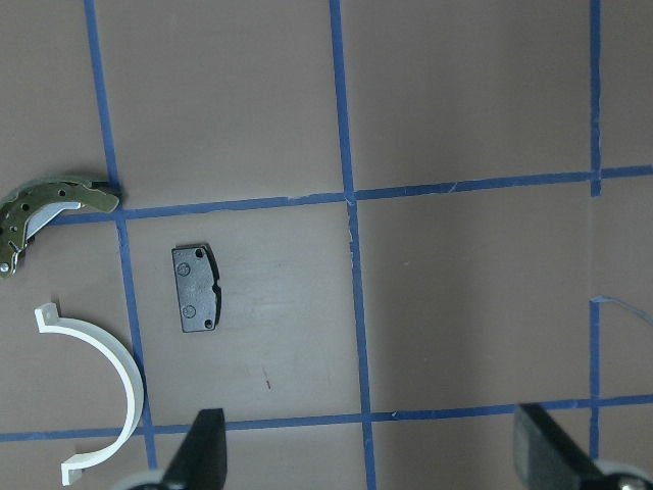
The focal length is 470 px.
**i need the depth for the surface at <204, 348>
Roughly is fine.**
It's about 51cm away.

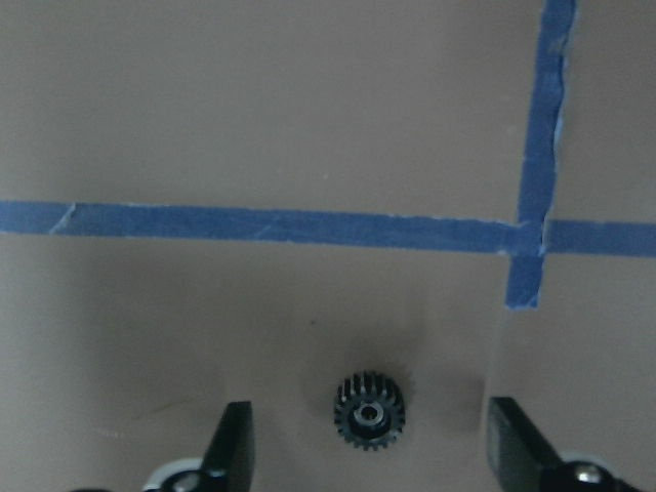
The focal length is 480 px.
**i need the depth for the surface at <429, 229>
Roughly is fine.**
It's about 14cm away.

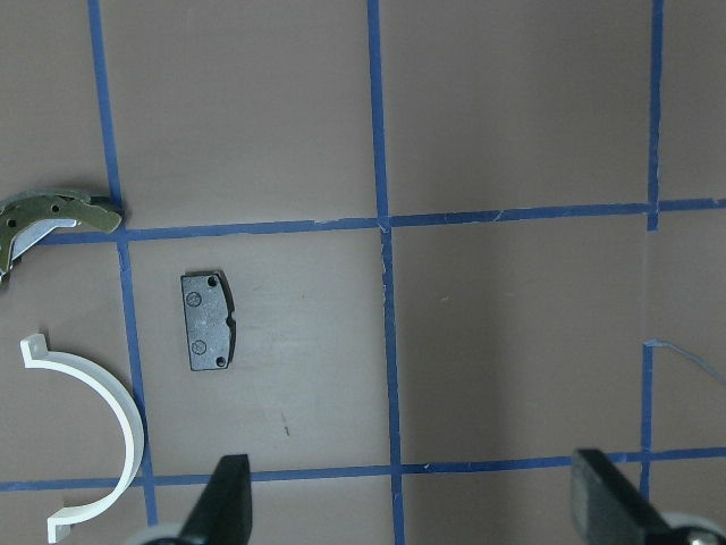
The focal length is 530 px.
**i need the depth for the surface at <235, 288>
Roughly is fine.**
It's about 48cm away.

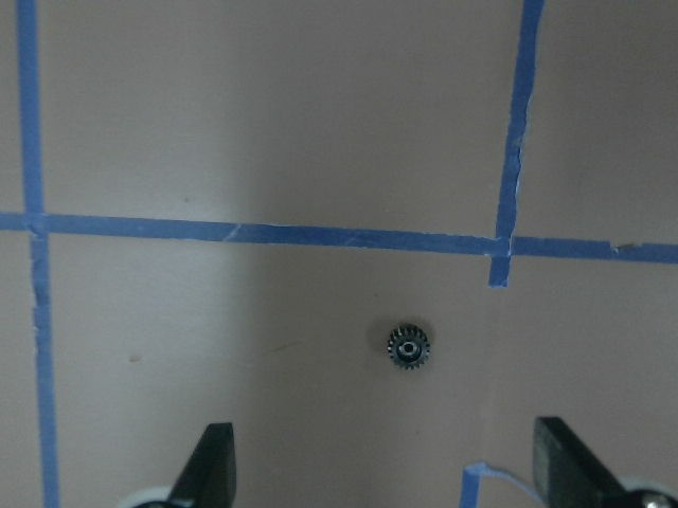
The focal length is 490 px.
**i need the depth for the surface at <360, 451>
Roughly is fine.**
It's about 28cm away.

